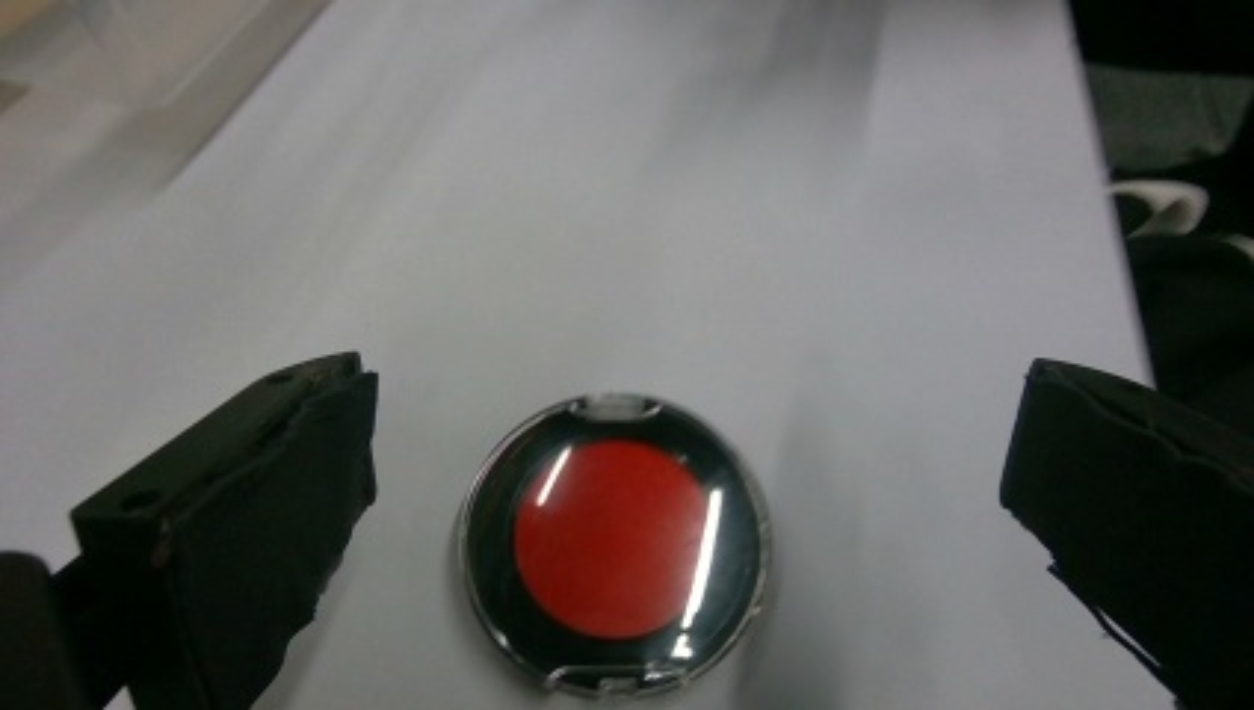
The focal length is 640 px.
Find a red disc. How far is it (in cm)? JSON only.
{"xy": [610, 510], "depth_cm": 12.8}
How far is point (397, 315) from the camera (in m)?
0.163
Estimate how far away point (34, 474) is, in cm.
13.5
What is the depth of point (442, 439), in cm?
14.5
